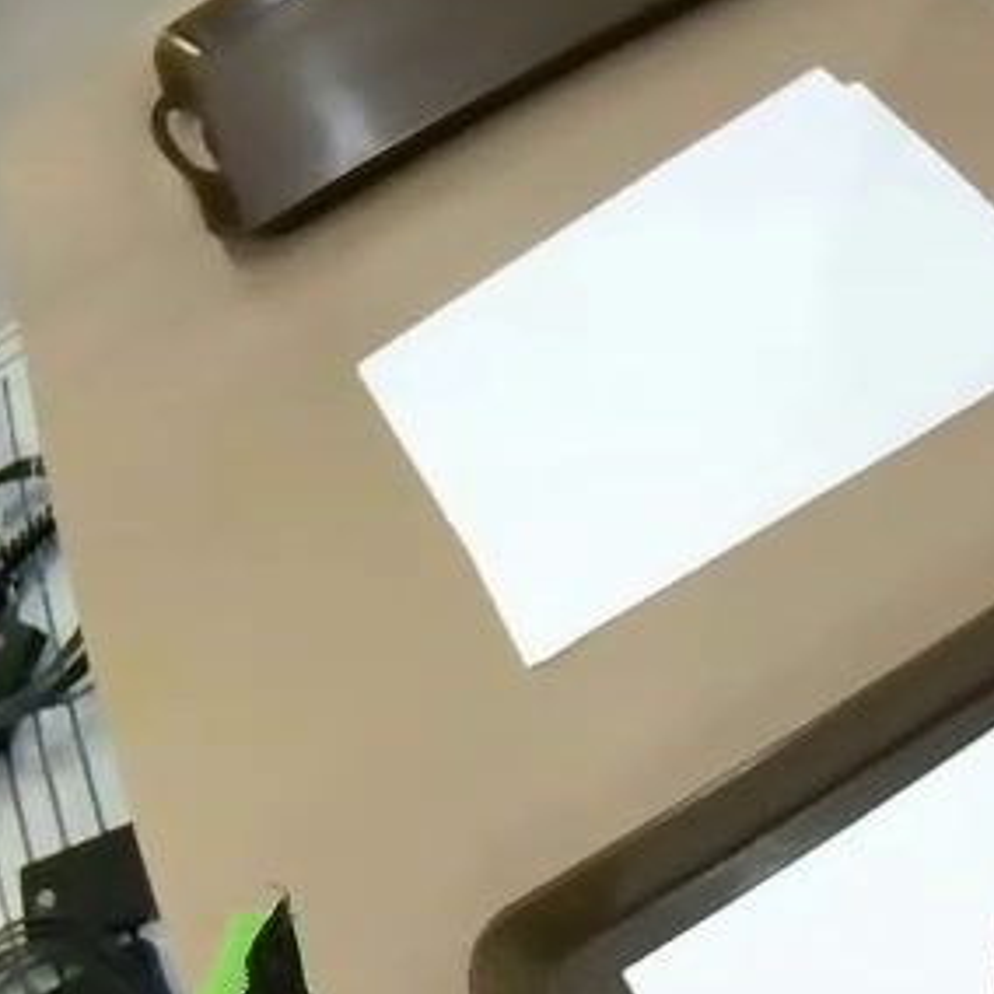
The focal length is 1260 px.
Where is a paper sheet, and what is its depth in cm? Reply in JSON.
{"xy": [789, 302], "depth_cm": 57.8}
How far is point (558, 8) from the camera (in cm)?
73.4
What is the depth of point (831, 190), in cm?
60.6
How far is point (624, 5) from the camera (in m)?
0.71
